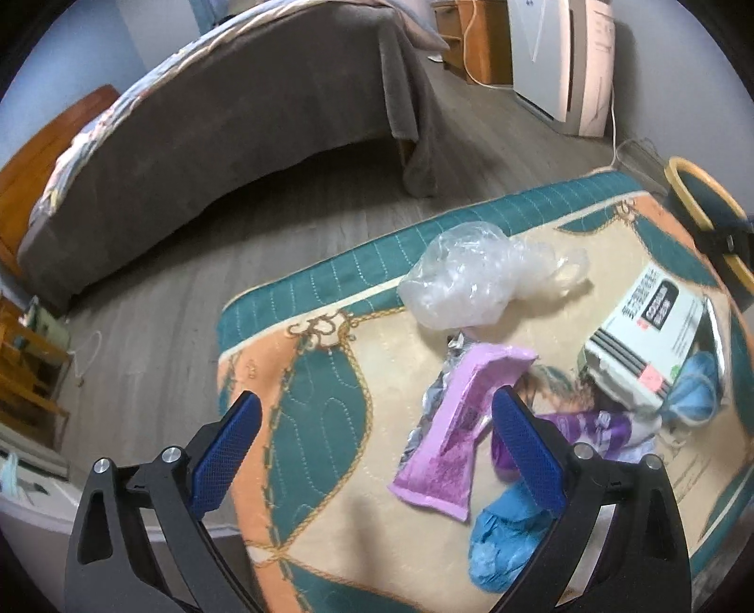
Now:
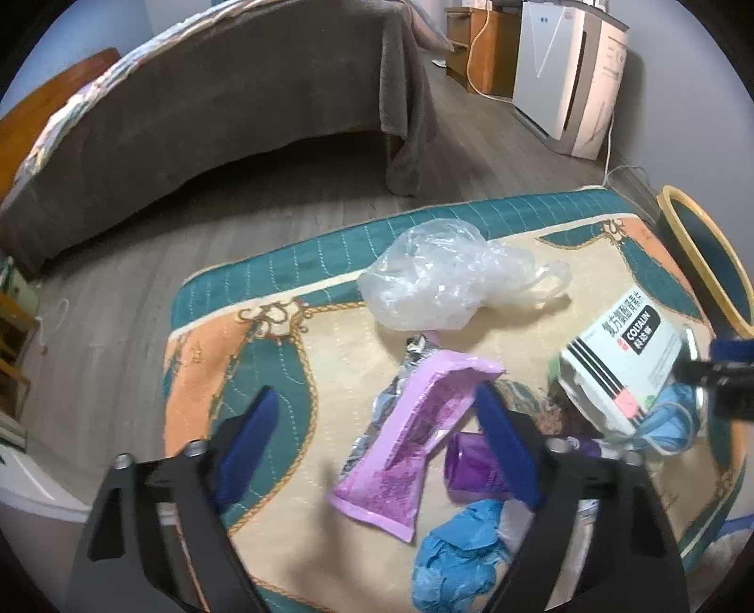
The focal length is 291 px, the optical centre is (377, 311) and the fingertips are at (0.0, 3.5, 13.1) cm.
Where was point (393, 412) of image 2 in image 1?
[442, 403]
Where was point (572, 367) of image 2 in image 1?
[596, 355]
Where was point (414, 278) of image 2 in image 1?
[449, 282]
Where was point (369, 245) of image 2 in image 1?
[402, 254]
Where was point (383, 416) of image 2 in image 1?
[433, 408]
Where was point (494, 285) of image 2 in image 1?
[521, 279]
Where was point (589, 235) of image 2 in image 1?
[604, 218]
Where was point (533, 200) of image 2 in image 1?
[547, 191]
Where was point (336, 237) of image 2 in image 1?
[370, 248]
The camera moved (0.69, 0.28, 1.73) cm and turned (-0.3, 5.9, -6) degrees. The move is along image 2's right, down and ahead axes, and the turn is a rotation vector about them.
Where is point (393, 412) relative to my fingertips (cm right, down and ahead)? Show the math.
Match in image 1: (442, 403)
Lens distortion: small
Without the rotation = (442, 403) rotated by (0.3, -5.9, 6) degrees = (401, 405)
Shift in x = 401 - 393 = 8 px, too small to triangulate
Estimated depth ≈ 13.8 cm
Right of the camera ≈ 0.8 cm
Down from the camera ≈ 5.0 cm
From the fingertips = (right, down, depth) - fingertips = (0.8, 5.0, 13.8) - (0.0, 3.5, 13.1) = (0.8, 1.5, 0.7) cm
Between the fingers? maybe
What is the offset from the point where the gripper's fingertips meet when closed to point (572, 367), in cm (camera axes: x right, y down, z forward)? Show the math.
Match in image 1: (596, 355)
Lens distortion: too large to triangulate
Estimated depth ≈ 14.1 cm
Right of the camera ≈ 11.5 cm
Down from the camera ≈ 3.3 cm
From the fingertips = (right, down, depth) - fingertips = (11.5, 3.3, 14.1) - (0.0, 3.5, 13.1) = (11.5, -0.2, 1.0) cm
Between the fingers? no
